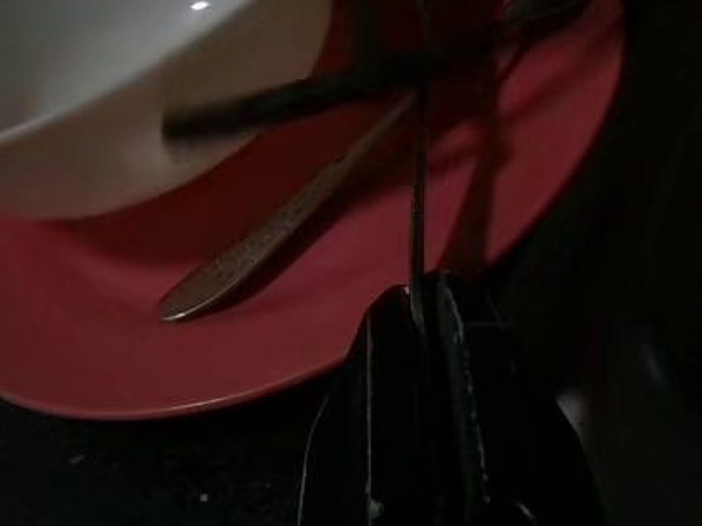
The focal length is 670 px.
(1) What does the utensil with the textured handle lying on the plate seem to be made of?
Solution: Metal, by the look of it.
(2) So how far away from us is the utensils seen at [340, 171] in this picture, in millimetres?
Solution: About 172mm
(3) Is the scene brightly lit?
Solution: No, it's quite dark.
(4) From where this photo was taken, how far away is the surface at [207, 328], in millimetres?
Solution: About 152mm
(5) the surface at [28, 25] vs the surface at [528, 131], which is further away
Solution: The surface at [28, 25]
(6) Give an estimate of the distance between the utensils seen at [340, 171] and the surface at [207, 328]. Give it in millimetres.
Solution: About 52mm
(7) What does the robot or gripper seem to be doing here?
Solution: It seems to be handling utensils over a red plate.
